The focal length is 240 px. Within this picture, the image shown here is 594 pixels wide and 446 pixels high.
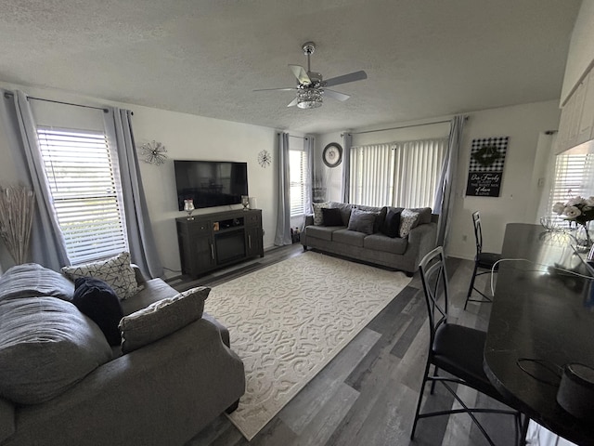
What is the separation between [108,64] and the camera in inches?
79.5

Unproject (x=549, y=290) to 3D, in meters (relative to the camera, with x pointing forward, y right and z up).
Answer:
(1.23, 1.29, -0.34)

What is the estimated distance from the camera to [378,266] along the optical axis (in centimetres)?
383

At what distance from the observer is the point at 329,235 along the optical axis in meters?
4.26

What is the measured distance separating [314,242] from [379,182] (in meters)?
1.91

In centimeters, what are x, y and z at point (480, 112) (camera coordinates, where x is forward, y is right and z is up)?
(374, 284, 171)

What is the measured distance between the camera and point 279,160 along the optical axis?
495 centimetres

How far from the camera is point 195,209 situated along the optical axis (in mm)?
3824

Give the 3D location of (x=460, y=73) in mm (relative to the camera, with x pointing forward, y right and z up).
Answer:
(2359, 1601, 1456)

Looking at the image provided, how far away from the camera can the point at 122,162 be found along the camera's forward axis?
9.93ft

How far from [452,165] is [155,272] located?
15.8 feet

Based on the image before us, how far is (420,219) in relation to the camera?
12.3 ft

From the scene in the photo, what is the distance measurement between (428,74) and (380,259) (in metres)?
2.41

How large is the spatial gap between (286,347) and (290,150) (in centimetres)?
426

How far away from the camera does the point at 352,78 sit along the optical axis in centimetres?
187

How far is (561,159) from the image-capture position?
3.21 m

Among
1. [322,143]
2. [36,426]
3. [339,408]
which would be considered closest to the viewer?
[36,426]

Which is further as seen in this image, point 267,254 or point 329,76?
point 267,254

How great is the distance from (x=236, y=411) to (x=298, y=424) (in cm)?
40

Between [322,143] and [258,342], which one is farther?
[322,143]

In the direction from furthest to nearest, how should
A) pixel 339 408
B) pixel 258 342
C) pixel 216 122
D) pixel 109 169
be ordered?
pixel 216 122 → pixel 109 169 → pixel 258 342 → pixel 339 408

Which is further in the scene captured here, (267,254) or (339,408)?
(267,254)

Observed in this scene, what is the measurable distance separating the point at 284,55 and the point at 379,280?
282cm
